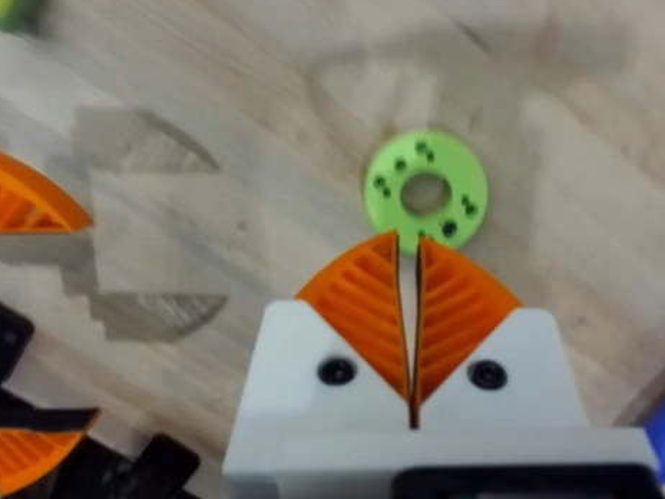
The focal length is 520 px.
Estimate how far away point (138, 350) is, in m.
0.433
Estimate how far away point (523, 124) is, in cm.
37.6
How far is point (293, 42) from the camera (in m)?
0.360
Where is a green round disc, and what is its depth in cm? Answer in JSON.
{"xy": [422, 152], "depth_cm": 37.0}
